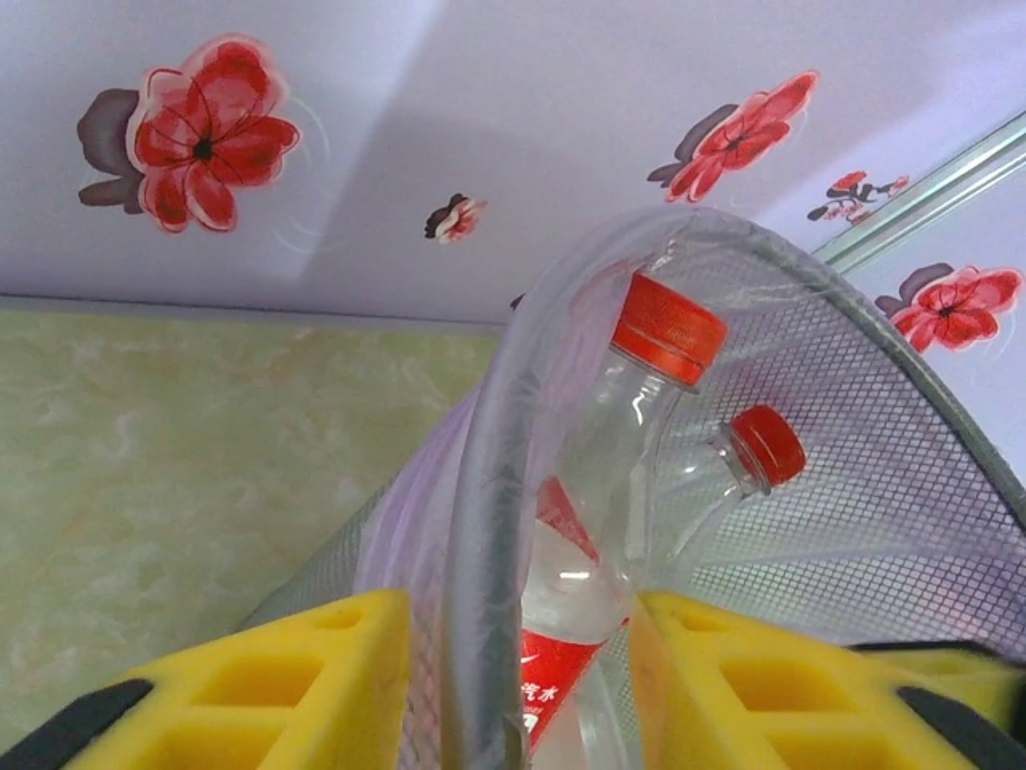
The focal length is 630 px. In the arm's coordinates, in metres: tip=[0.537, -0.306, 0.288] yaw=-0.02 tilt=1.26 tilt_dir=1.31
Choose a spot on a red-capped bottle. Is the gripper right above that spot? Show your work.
Red-capped bottle: at (601, 482)
Going straight down, the gripper lands at: (153, 763)
Error right in the image: about 0.046 m
Error up in the image: about 0.046 m
Image right, in the arm's axes = (cos(yaw), sin(yaw)) = (cos(-0.02), sin(-0.02)) = (1.000, -0.020)
Image up, in the arm's axes = (-sin(yaw), cos(yaw)) = (0.020, 1.000)
Move = error right * image right + error up * image up = 0.046 * (1.000, -0.020) + 0.046 * (0.020, 1.000) = (0.047, 0.045) m
Target = tip + move = (0.537, -0.306) + (0.047, 0.045) = (0.584, -0.261) m
Distance to move = sqrt(0.047^2 + 0.045^2) = 0.065 m
Lined up (within 0.02 m)? 0.065 >= 0.02, so no
